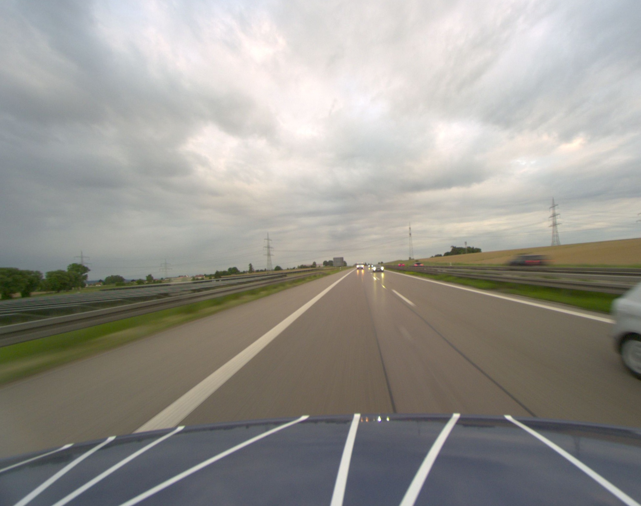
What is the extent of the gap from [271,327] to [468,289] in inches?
508

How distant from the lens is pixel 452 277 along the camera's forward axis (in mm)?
22487

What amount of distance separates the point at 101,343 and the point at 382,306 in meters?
8.25

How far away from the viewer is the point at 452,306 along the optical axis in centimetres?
1017

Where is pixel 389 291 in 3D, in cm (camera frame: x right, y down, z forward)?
(410, 225, 1667)

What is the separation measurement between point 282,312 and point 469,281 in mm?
15148

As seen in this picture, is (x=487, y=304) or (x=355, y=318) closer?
(x=355, y=318)

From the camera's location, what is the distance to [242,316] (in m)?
10.3

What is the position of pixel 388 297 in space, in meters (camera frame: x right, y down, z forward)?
(3.37, 2.16, 13.92)

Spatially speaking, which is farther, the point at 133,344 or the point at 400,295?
the point at 400,295

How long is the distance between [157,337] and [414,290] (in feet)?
42.9

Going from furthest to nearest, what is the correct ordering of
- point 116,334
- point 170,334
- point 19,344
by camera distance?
point 116,334 > point 170,334 > point 19,344

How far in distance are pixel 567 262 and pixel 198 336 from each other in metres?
27.4

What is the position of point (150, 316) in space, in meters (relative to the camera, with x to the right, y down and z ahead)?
(-4.36, 1.68, 8.23)

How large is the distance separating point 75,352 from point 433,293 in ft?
44.6

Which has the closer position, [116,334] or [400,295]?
[116,334]

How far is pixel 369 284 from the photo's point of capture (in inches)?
916

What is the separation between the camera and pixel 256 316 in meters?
10.1

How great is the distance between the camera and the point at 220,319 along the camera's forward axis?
9985mm

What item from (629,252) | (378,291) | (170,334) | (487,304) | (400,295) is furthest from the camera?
(629,252)

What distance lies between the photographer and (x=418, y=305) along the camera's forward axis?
35.4ft

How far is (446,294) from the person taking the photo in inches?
548

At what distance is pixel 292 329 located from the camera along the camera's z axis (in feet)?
25.5
